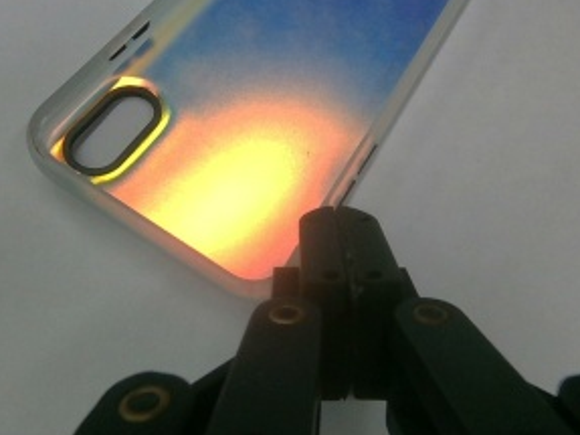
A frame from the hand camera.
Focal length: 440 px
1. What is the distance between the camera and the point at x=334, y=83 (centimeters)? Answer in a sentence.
The point at x=334, y=83 has a depth from the camera of 13.1 centimeters.
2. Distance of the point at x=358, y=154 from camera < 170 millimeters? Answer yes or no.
Yes
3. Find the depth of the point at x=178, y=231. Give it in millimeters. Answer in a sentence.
The depth of the point at x=178, y=231 is 111 millimeters.
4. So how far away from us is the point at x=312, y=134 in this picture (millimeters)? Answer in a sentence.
The point at x=312, y=134 has a depth from the camera of 125 millimeters.
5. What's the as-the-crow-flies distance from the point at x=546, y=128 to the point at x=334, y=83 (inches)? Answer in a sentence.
A straight line from the point at x=546, y=128 to the point at x=334, y=83 would be 2.7 inches long.
